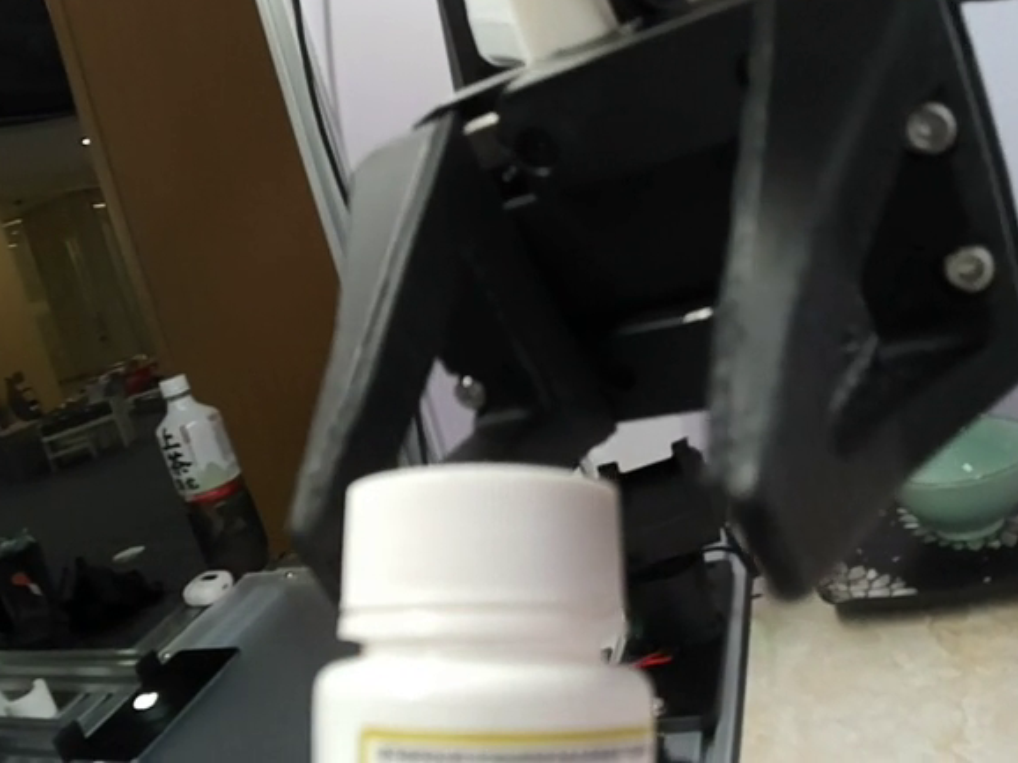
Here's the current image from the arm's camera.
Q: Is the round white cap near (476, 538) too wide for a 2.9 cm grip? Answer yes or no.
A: No
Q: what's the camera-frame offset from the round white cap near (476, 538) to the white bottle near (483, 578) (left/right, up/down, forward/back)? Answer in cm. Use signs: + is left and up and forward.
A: [-0.1, -0.3, -0.2]
